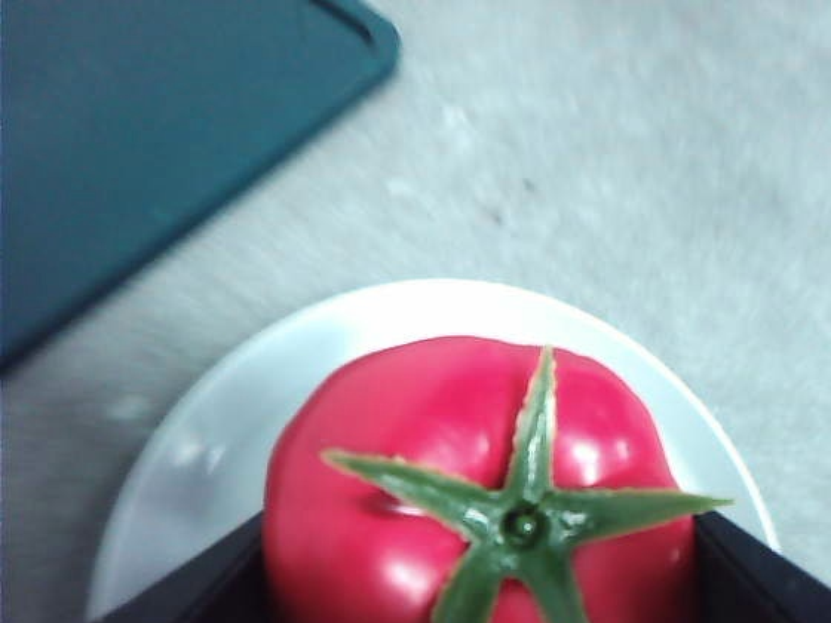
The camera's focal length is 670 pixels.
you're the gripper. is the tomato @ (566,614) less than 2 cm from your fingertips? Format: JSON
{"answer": false}
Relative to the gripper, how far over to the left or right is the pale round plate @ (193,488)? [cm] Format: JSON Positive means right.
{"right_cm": -8}
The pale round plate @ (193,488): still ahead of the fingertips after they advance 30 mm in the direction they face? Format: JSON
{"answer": true}
